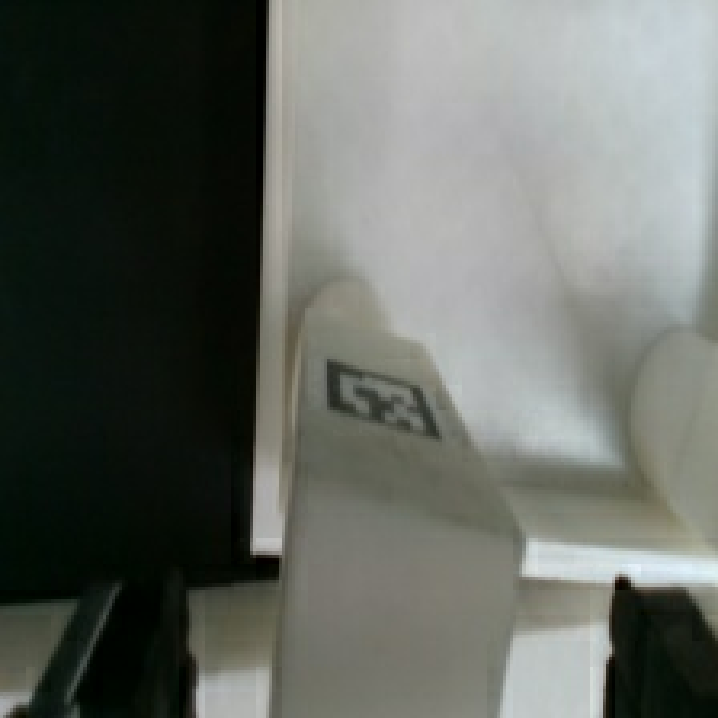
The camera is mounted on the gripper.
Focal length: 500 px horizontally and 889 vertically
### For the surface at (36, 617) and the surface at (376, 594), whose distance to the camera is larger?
The surface at (36, 617), by depth.

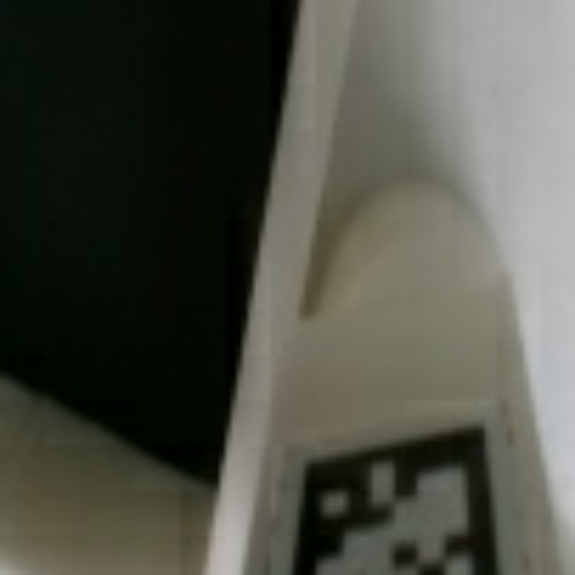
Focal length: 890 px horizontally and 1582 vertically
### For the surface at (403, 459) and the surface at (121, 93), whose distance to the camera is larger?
The surface at (121, 93), by depth.

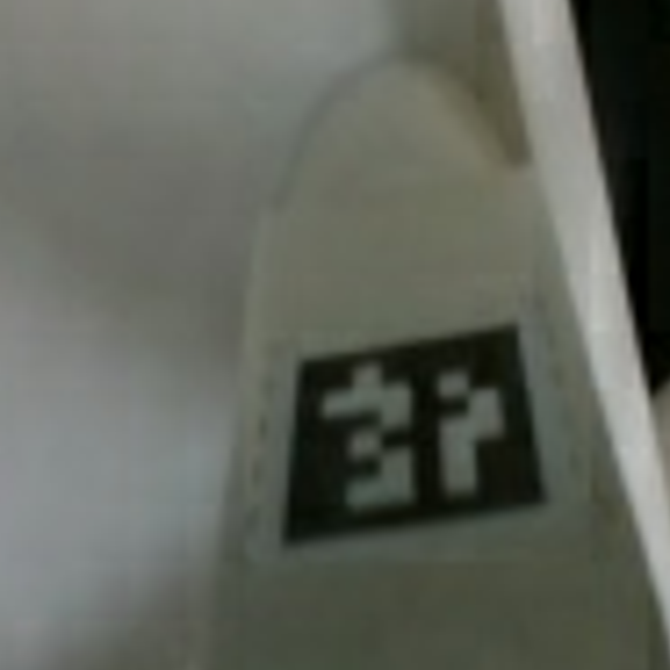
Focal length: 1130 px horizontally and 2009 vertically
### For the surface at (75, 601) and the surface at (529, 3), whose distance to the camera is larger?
The surface at (75, 601), by depth.

